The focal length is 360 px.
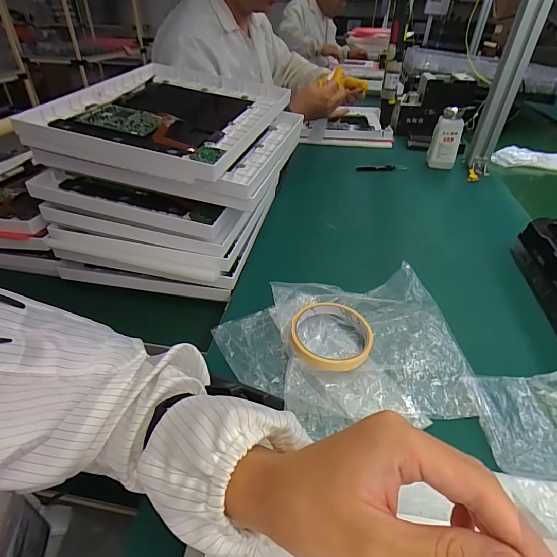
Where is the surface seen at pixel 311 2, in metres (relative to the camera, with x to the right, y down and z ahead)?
(0.147, -1.240, 1.616)

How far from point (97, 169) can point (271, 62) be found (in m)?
0.79

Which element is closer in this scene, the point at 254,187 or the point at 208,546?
the point at 208,546

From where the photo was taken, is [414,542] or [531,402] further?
[531,402]

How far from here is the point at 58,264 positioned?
50.5 centimetres

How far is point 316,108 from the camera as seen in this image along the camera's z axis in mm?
770

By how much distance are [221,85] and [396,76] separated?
0.42m

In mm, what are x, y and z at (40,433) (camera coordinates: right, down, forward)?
(-135, 89, 205)

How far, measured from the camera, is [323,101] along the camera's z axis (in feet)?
2.48

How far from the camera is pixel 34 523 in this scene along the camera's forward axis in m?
0.33

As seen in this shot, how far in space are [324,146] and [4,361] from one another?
2.826 feet

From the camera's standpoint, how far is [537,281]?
0.46m

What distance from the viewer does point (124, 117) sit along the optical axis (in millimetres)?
453

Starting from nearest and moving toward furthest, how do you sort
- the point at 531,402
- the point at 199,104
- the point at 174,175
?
the point at 531,402, the point at 174,175, the point at 199,104

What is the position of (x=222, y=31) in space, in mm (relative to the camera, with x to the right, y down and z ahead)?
(-124, -542, 789)

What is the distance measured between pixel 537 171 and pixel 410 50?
2.287 feet

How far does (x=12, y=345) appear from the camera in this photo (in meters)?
0.22

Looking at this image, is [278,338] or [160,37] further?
[160,37]

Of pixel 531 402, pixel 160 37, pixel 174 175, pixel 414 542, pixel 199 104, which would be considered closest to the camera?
pixel 414 542

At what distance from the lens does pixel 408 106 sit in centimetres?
94.9

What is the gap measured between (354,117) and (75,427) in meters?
1.10

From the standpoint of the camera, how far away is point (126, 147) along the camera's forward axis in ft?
1.25

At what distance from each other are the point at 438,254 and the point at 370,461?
54.3 centimetres
